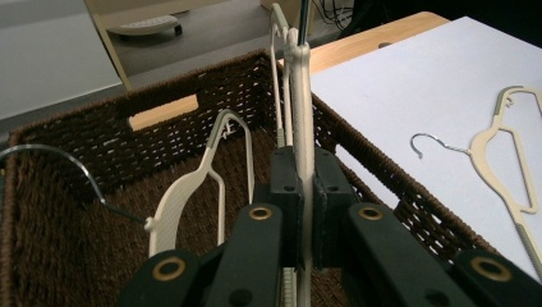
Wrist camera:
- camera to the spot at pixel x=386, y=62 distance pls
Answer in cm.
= 54.0
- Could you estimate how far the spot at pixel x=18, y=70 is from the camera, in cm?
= 106.8
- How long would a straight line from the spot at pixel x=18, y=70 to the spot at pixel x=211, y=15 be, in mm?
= 1248
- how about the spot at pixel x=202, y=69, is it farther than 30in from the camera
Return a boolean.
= false
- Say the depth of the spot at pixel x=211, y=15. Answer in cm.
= 197.0
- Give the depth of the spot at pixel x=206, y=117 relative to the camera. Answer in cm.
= 34.9
